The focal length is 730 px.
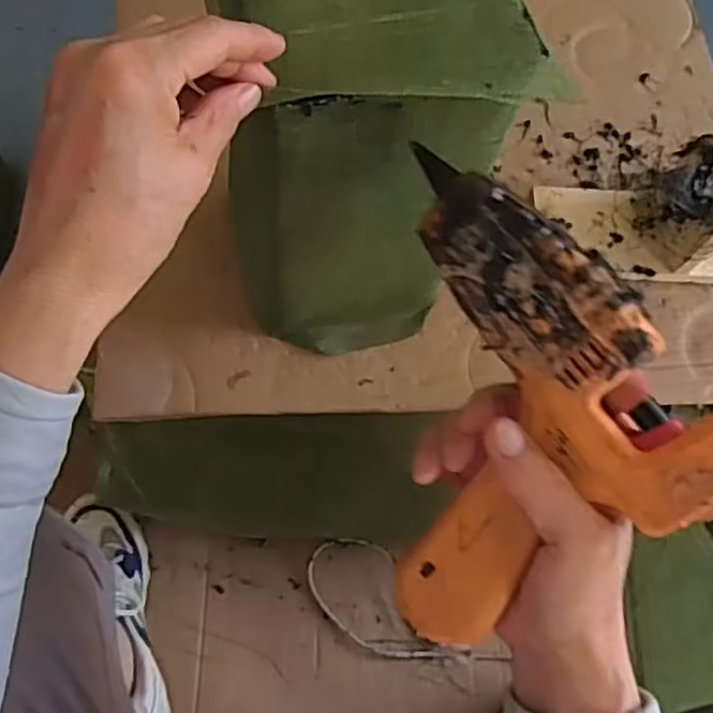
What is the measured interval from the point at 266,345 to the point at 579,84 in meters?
0.396

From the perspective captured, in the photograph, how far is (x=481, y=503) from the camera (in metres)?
0.311

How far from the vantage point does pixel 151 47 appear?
236 mm

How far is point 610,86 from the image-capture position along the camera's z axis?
26.67 inches

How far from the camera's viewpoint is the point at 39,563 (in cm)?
34.9

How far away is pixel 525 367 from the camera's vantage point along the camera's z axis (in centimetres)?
29.3

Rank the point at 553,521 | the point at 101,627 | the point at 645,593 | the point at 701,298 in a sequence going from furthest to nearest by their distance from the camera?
the point at 645,593 → the point at 701,298 → the point at 101,627 → the point at 553,521

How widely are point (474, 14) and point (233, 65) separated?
0.134m

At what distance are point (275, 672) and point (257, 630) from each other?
43 mm

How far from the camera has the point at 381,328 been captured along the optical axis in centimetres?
55.1

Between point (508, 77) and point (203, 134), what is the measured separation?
0.148 meters

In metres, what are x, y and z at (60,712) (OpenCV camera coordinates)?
(-0.136, 0.162, 0.337)

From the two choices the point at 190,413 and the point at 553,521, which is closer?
the point at 553,521

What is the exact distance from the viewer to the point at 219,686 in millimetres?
742

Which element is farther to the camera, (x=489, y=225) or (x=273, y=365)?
(x=273, y=365)

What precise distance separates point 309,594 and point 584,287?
1.966 feet

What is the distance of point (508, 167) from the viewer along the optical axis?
0.640m

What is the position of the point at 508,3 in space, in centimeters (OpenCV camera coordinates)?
(7.6, -17.7, 35.7)

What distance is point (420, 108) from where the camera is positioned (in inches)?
13.69

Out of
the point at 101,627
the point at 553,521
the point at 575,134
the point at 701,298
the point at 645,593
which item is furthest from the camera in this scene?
the point at 645,593

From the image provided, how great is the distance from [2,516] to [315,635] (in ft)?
1.866

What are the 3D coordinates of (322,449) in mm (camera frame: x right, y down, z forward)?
(-28, 75, 595)

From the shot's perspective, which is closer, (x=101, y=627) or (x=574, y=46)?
(x=101, y=627)
